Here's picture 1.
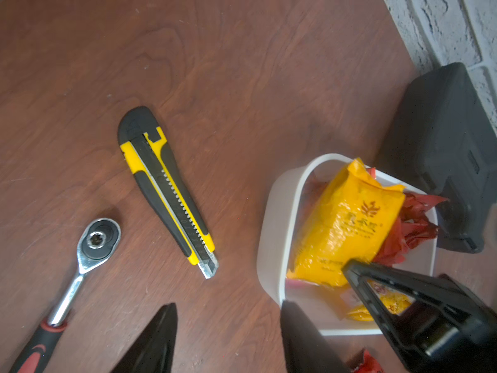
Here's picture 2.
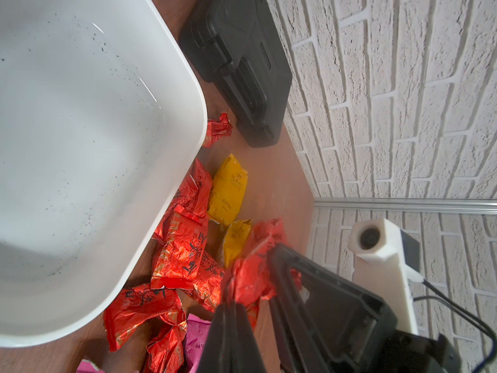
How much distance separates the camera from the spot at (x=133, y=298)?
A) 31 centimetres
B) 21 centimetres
B
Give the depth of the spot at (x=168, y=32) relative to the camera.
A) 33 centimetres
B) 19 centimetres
B
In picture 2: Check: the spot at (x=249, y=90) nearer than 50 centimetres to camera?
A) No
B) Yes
B
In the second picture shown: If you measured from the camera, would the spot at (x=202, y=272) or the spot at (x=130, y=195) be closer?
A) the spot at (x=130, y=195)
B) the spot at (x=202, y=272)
A
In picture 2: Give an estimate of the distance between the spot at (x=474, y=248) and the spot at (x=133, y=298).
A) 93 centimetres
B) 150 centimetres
A
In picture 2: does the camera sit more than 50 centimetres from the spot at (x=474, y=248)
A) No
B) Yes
B
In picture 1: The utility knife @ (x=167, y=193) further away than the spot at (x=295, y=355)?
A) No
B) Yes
B
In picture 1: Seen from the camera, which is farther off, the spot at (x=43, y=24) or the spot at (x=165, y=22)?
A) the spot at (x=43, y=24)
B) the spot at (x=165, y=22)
B
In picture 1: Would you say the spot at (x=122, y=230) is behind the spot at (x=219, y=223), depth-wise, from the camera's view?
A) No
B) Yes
A
